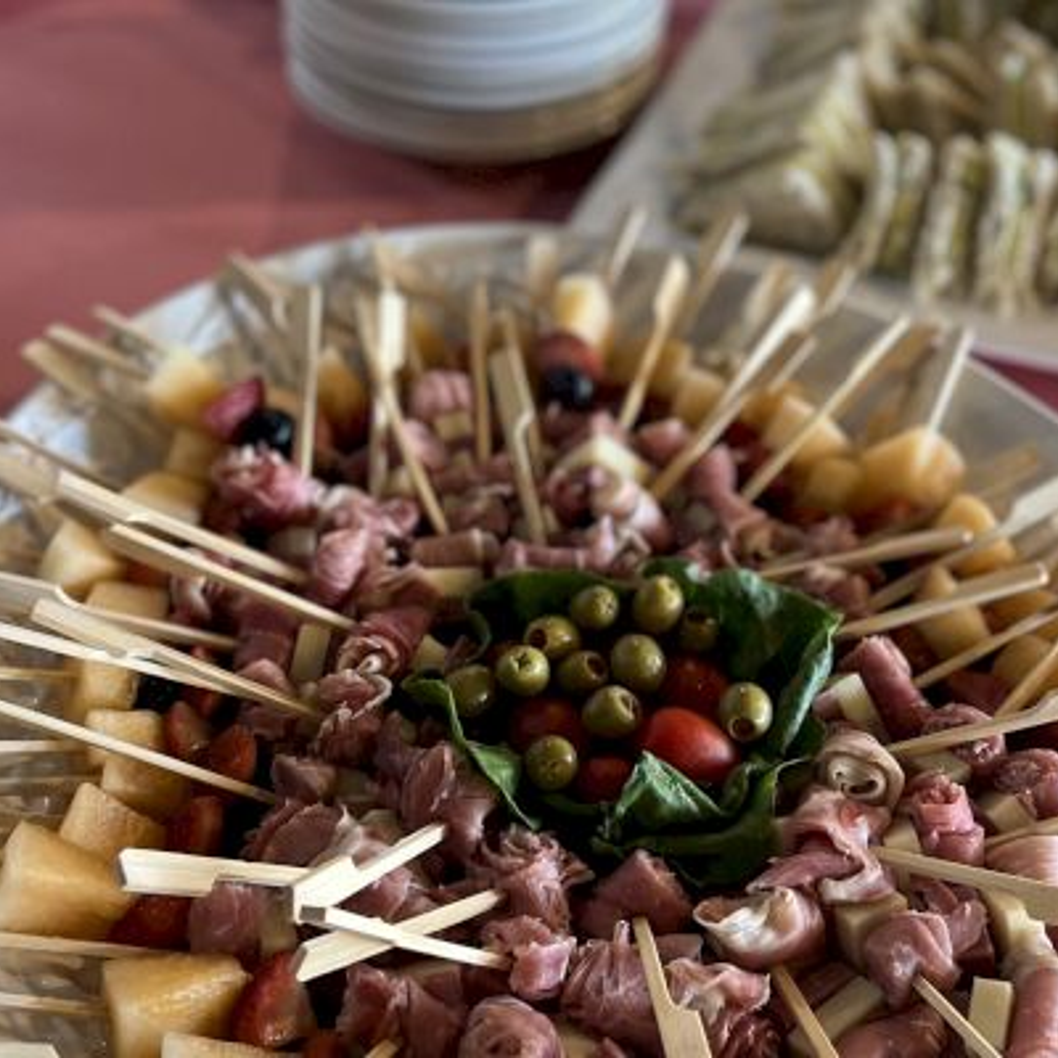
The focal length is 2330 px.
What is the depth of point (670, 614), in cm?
65.8
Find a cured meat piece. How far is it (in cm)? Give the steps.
Location: (765, 929)
Opposite edges: (696, 921), (826, 937)
Span in the image = sqrt((826 - 696)**2 + (937 - 921)**2) = 131 px
Actual span ~ 3.3 cm
Depth = focal length * actual span / span in the image = 2330 * 3.3 / 131 = 58.7 cm
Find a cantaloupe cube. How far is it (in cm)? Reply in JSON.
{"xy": [51, 890], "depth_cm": 58.4}
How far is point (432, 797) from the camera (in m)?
0.607
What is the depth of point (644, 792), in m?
0.605
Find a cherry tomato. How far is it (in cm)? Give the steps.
Location: (691, 744)
Opposite edges: (646, 723), (733, 765)
Span in the image = sqrt((733 - 646)**2 + (765 - 723)**2) = 97 px
Actual span ~ 2.6 cm
Depth = focal length * actual span / span in the image = 2330 * 2.6 / 97 = 62.5 cm
